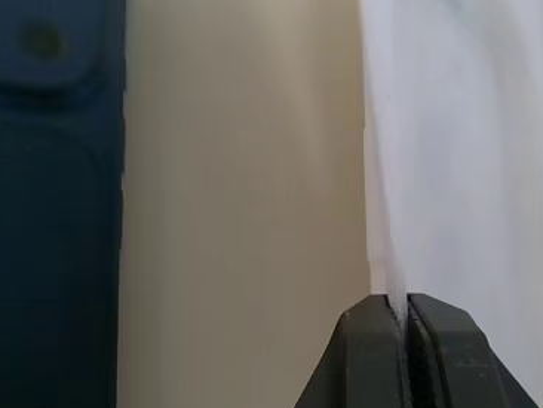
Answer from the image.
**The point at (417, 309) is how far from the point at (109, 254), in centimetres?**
5.3 centimetres

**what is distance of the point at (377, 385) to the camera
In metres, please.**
0.065 metres

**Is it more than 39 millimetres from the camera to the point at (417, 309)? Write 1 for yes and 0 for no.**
1

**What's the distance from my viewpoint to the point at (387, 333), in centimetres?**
7.4 centimetres

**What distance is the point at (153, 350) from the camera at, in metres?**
0.105 metres

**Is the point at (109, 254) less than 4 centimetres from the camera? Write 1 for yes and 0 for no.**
0

